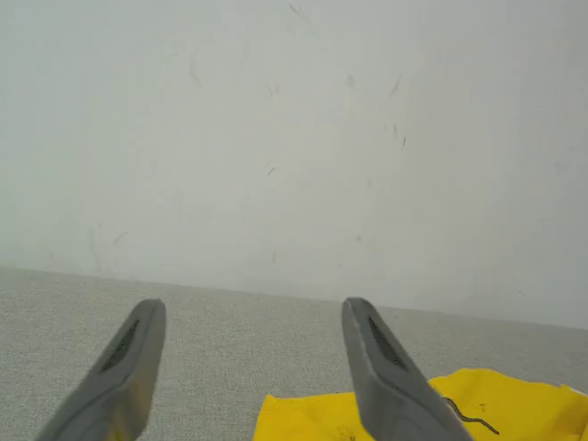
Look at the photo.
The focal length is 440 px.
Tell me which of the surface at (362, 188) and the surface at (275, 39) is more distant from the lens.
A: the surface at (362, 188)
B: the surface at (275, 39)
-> A
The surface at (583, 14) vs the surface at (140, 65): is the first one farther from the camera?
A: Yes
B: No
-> A
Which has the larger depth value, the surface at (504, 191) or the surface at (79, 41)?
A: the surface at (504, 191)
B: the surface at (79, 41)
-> A
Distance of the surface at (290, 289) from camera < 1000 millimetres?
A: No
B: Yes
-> B
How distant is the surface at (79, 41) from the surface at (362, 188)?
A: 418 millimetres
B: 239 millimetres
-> A
